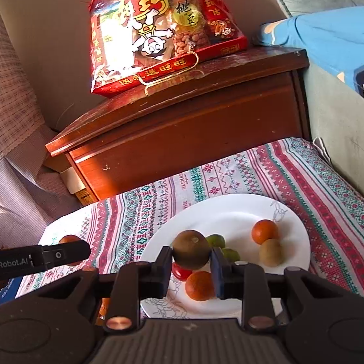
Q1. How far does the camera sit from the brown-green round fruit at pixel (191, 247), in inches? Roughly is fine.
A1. 5 inches

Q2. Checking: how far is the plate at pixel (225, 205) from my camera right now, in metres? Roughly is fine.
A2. 0.32 metres

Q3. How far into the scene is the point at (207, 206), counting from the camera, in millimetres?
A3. 331 millimetres

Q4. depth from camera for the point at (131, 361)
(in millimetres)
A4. 41 millimetres

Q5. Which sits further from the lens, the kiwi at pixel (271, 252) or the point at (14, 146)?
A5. the point at (14, 146)

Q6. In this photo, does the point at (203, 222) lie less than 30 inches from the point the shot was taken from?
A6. yes

